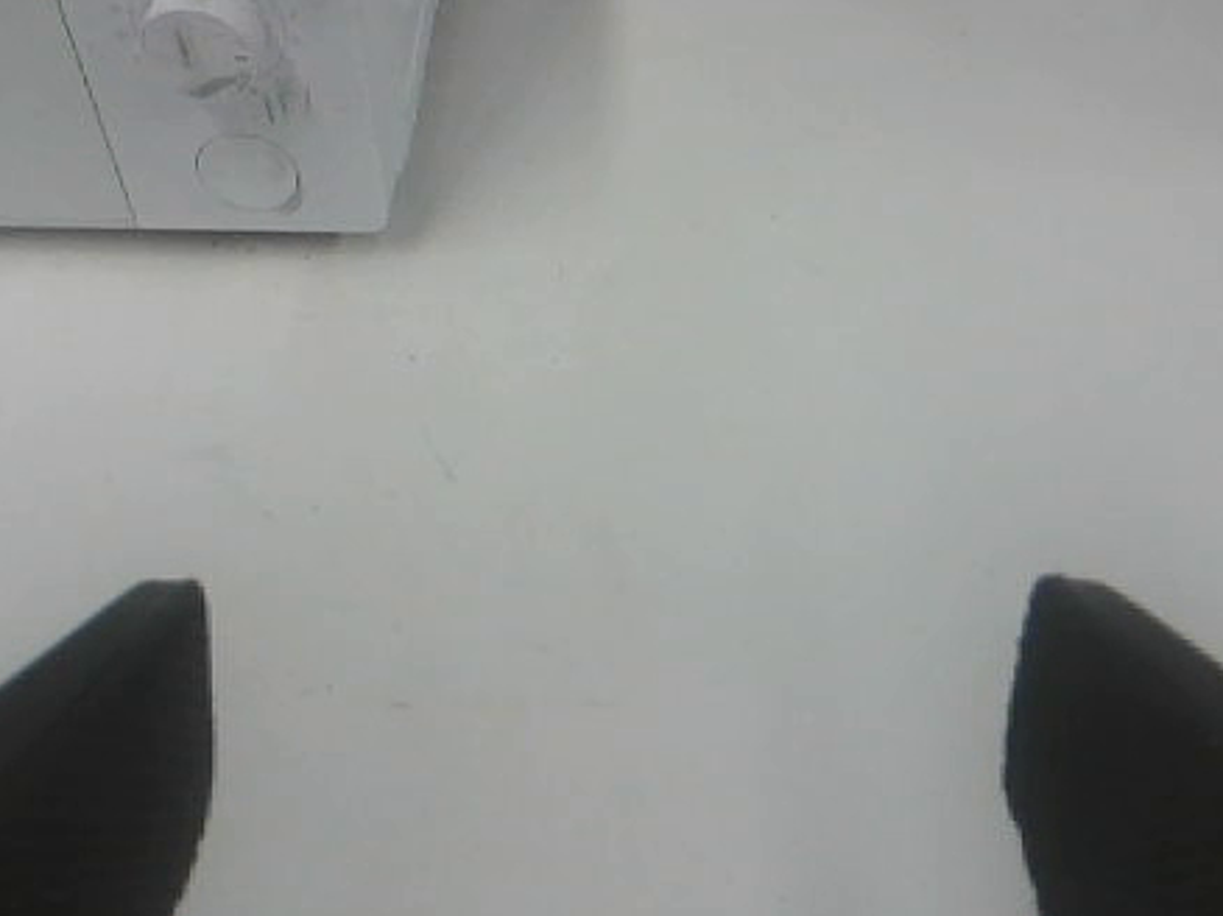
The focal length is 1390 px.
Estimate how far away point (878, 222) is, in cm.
54.5
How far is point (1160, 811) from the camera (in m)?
0.095
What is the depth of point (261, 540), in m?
0.447
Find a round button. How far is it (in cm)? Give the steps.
Pixel: (252, 174)
Endpoints: (199, 174), (297, 174)
Span in the image = 297 - 199 = 98 px
Actual span: about 3.4 cm
Distance from the camera = focal length * actual span / span in the image = 1390 * 3.4 / 98 = 48.2 cm
